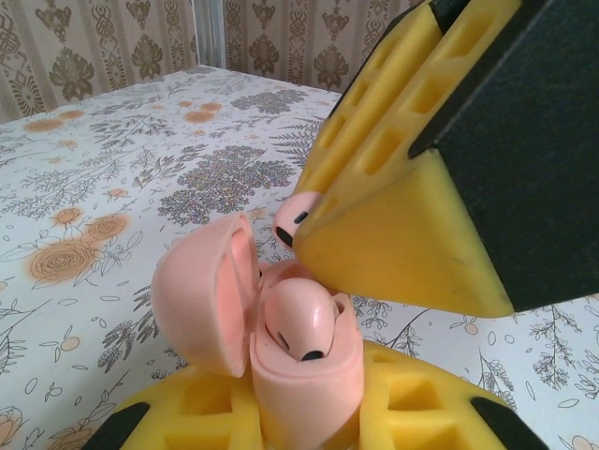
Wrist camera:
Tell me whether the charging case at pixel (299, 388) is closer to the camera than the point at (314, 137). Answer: Yep
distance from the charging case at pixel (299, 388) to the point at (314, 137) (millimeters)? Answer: They're about 417 millimeters apart.
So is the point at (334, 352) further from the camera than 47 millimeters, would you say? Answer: Yep
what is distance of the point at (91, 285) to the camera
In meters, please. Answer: 0.238 meters or so.
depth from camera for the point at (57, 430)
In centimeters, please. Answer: Estimated at 16.7 centimeters.
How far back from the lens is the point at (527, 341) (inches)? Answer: The point at (527, 341) sits about 8.8 inches away.
